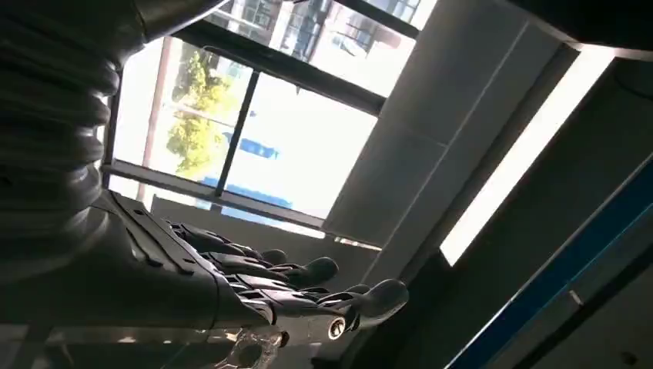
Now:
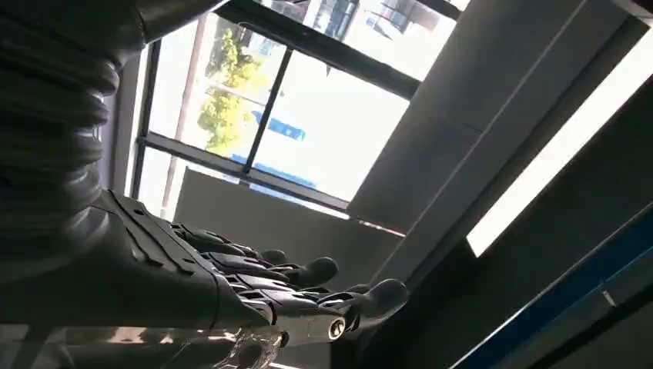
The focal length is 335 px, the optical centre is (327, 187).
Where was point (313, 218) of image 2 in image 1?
[289, 239]
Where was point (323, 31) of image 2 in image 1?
[291, 51]
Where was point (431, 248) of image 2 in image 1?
[408, 260]
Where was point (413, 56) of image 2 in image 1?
[378, 74]
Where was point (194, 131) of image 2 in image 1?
[162, 156]
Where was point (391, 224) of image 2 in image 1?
[367, 238]
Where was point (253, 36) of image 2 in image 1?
[220, 59]
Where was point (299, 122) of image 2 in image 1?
[272, 140]
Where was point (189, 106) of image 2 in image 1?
[156, 130]
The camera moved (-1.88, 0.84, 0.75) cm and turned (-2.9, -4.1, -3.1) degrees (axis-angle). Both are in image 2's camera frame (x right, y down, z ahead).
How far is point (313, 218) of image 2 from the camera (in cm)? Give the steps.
Match in image 1: (289, 239)
Lens distortion: small
Without the rotation = (289, 239) rotated by (2.9, 4.1, 3.1) degrees = (311, 220)
Parallax in x = 311 - 313 = -2 px, too small to triangulate
Estimated depth ≈ 349.6 cm
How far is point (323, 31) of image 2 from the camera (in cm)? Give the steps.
Match in image 1: (291, 51)
Lens distortion: small
Without the rotation = (291, 51) rotated by (2.9, 4.1, 3.1) degrees = (323, 30)
Parallax in y = 30 - 31 = -1 px, too small to triangulate
Estimated depth ≈ 274.3 cm
